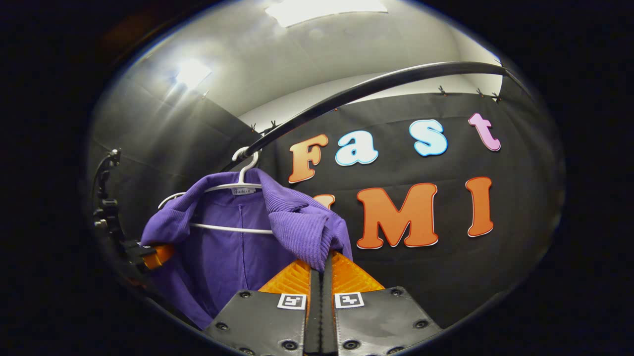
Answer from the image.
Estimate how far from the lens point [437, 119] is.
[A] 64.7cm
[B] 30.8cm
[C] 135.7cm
A
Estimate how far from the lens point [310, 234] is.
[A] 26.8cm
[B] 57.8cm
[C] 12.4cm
C
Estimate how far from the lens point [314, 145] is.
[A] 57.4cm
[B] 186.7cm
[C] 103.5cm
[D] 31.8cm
C
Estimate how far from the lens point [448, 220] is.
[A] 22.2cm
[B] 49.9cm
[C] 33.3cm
B
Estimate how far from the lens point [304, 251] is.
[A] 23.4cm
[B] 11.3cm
B
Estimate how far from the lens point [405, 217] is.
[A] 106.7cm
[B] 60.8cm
B
